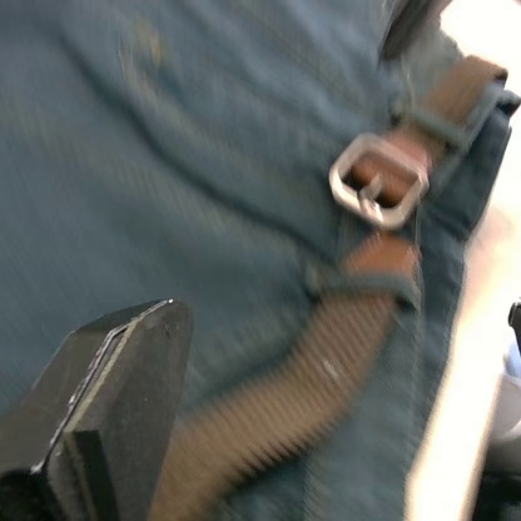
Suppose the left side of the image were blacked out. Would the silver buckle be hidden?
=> no
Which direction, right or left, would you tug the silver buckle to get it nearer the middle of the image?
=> left
